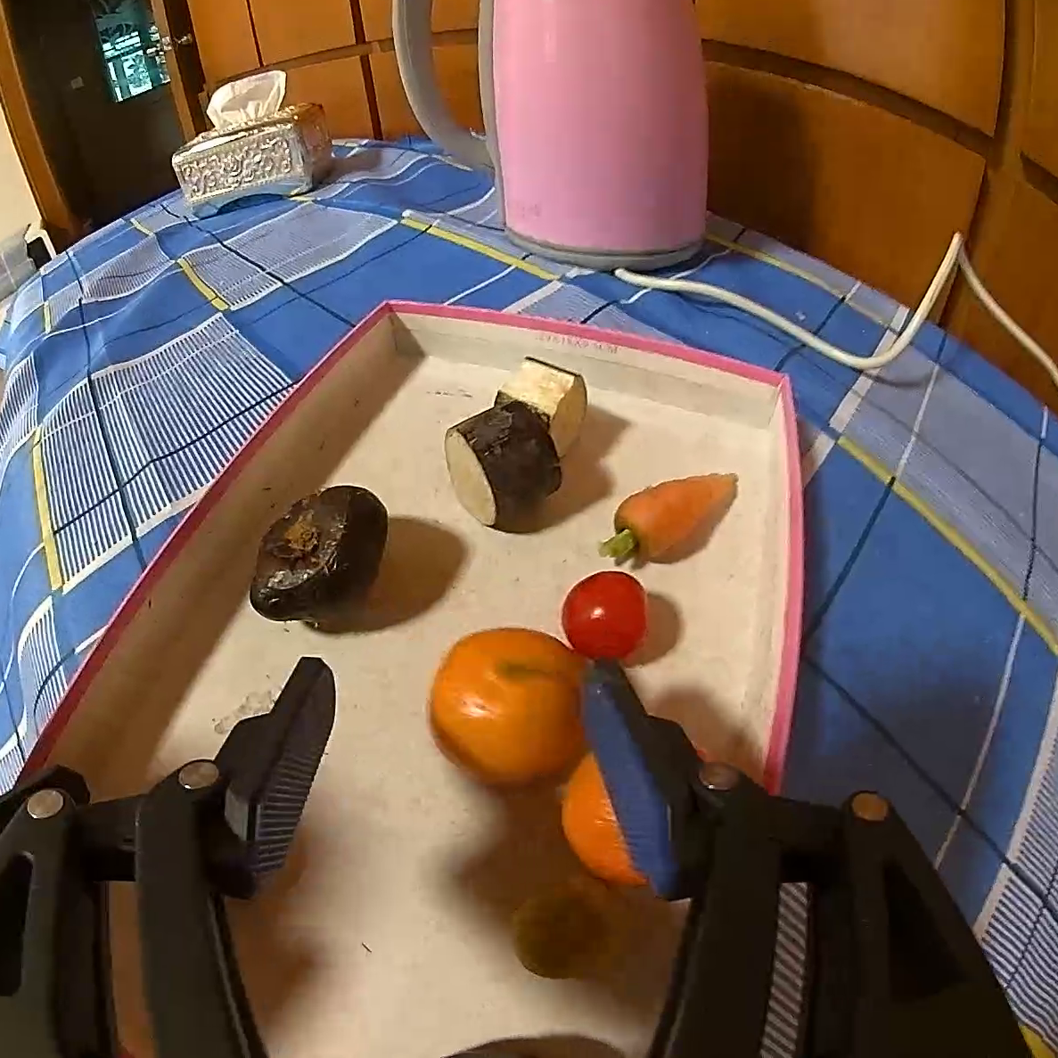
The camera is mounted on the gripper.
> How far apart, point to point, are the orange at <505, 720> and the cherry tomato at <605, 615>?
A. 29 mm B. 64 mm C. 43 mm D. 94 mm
C
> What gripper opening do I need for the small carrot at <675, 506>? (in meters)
0.021 m
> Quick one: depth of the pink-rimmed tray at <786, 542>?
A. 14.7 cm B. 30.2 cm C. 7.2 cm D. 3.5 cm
A
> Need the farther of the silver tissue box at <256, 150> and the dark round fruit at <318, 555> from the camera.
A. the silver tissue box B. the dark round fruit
A
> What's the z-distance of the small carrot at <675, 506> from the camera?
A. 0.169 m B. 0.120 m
A
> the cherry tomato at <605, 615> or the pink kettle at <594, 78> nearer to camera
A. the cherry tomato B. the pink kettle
A
